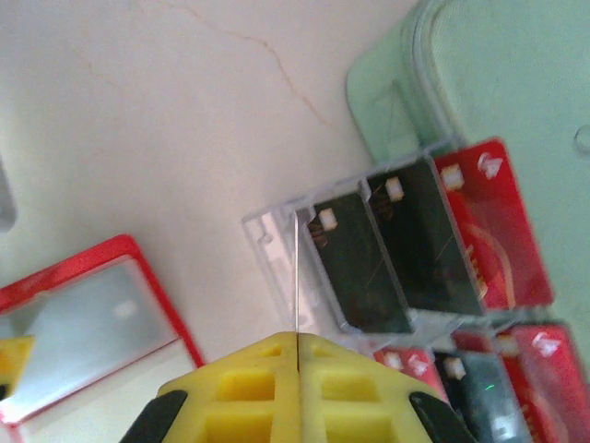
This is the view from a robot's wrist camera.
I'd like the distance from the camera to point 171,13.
23.1 cm
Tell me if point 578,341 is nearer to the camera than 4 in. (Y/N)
N
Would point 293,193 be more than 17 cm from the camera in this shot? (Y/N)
Y
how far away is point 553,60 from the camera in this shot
20.7 cm
